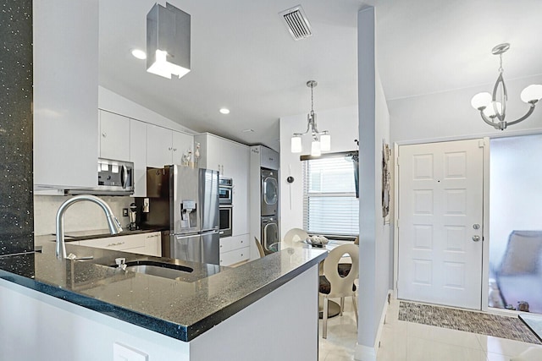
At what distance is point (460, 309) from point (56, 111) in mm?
4227

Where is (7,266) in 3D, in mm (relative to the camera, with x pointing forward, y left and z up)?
(956, 887, -290)

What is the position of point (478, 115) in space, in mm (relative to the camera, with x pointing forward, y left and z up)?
(3342, -2444, 766)

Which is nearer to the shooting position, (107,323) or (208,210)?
(107,323)

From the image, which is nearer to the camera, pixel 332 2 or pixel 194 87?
pixel 332 2

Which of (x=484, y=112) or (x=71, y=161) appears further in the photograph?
(x=484, y=112)

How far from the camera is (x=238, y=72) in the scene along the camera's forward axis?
3324 mm

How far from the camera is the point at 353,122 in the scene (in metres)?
4.02

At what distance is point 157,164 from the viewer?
430 cm

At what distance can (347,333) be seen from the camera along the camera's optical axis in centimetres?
271

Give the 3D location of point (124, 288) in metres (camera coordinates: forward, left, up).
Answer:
(0.75, 0.39, -0.29)

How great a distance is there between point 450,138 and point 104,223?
15.4 feet

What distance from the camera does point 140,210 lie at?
4219 mm

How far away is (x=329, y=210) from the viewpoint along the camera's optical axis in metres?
4.15

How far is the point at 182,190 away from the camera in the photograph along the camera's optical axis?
3959mm

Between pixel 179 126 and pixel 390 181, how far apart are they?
3.64m

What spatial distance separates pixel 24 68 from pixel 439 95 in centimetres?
394

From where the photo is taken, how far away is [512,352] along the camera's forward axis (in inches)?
94.0

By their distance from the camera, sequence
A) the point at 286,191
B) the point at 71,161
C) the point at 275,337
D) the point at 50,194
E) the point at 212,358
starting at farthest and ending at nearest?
the point at 286,191 → the point at 50,194 → the point at 71,161 → the point at 275,337 → the point at 212,358

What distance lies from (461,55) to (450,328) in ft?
8.87

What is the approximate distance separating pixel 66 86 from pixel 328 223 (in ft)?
11.6

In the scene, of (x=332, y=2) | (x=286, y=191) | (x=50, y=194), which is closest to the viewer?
(x=332, y=2)

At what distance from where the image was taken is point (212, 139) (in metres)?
4.98
